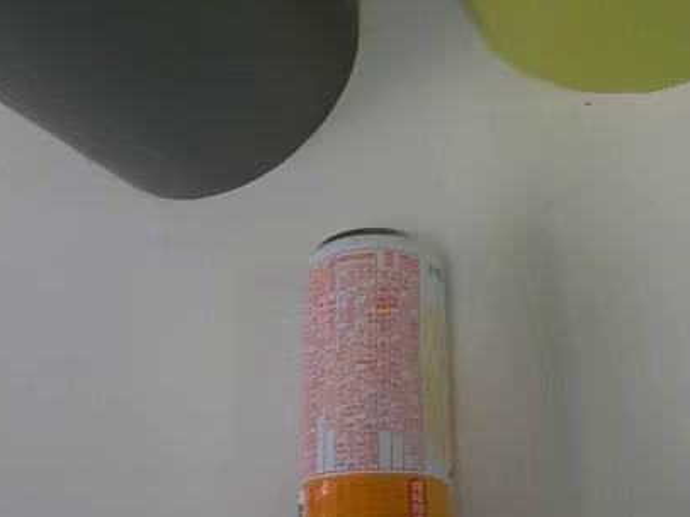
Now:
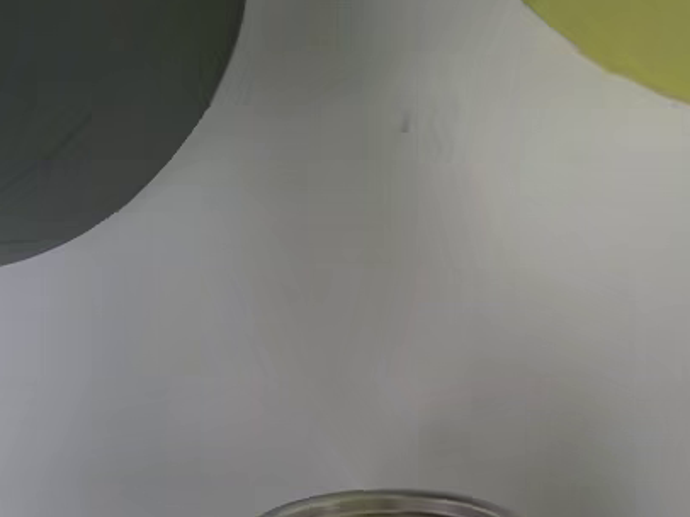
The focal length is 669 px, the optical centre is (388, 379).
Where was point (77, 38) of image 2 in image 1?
[264, 63]
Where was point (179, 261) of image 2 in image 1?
[305, 184]
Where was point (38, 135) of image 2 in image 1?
[244, 107]
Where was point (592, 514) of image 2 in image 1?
[501, 302]
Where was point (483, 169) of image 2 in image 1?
[462, 131]
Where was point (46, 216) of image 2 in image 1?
[245, 157]
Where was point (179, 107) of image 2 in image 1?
[313, 109]
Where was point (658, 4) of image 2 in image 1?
[529, 32]
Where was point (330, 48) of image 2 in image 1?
[392, 81]
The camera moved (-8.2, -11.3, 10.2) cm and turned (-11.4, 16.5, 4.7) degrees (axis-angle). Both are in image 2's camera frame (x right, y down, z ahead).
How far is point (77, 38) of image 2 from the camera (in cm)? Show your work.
Match in image 1: (264, 63)
Lens distortion: small
Corrected for the turn = (264, 63) rotated by (11.4, -16.5, -4.7) degrees = (-28, -149)
Disparity in y = -149 - 38 = -187 px
Pixels from centre = -149 - 379 = -528 px
Depth = (focal length * move down - pixels from centre * move ahead) / disparity = (669 * (-11.3) - (-528) * 10.2) / (-187) = (-7559.7 - (-5385.6)) / (-187) = -2174.1 / (-187) = 11.6 cm
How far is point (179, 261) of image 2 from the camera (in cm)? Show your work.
Match in image 1: (305, 184)
Lens distortion: small
Corrected for the turn = (305, 184) rotated by (11.4, -16.5, -4.7) degrees = (53, 19)
Disparity in y = 19 - 261 = -242 px
Pixels from centre = 19 - 379 = -360 px
Depth = (focal length * move down - pixels from centre * move ahead) / disparity = (669 * (-11.3) - (-360) * 10.2) / (-242) = (-7559.7 - (-3672)) / (-242) = -3887.7 / (-242) = 16.1 cm
